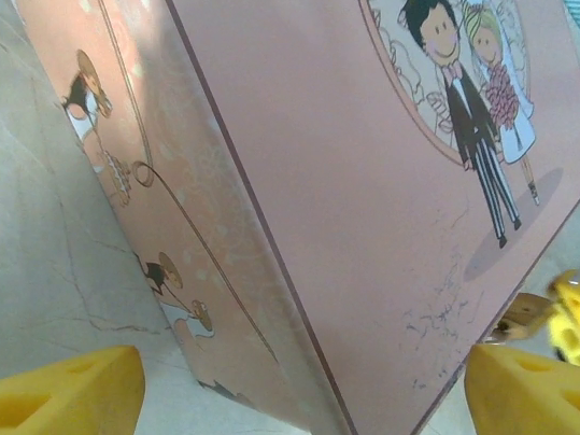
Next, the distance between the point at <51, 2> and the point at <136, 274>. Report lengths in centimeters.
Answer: 8.9 centimeters.
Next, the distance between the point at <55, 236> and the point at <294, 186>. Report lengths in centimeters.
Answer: 9.1 centimeters.
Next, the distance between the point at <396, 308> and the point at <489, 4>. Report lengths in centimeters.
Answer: 13.5 centimeters.
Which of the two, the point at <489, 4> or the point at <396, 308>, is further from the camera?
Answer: The point at <489, 4>.
